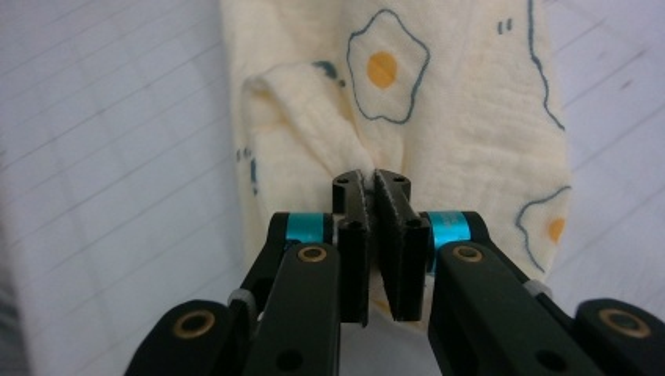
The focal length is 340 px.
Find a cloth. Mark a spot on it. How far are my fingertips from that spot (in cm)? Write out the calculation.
Where the fingertips would meet: pixel (359, 207), depth: about 11.2 cm
Cloth: pixel (400, 86), depth: about 11.8 cm
Ahead = object depth - fingertip depth = 11.8 - 11.2 = 0.6 cm
Right of the fingertips: about 1.5 cm
Down from the fingertips: about -4.1 cm
Distance = sqrt(ahead^2 + right^2 + down^2) = sqrt(0.6^2 + 1.5^2 + (-4.1)^2) = 4.4 cm
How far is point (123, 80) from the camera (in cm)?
16.1
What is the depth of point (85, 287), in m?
0.12
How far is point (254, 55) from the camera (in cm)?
13.6
